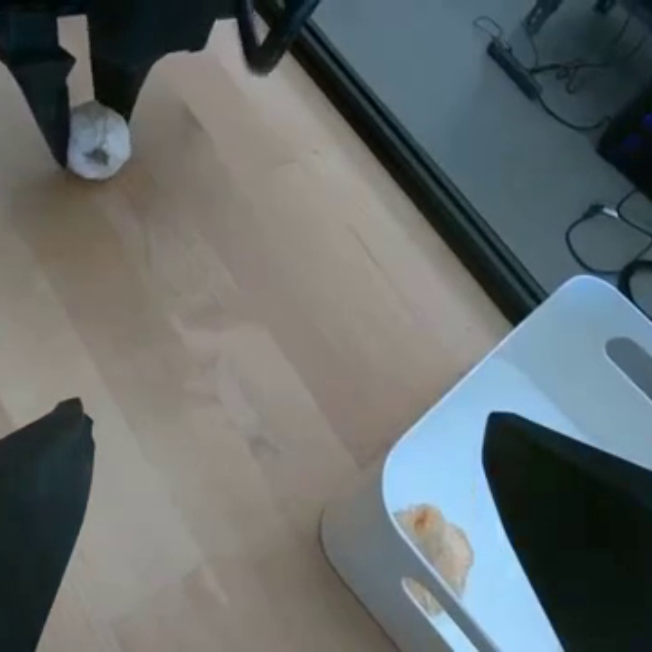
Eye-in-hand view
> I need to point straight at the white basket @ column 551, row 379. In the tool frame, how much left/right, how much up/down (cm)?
Right: 17.2 cm, down: 9.3 cm
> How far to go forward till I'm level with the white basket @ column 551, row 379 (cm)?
21.9 cm
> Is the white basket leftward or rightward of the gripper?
Right
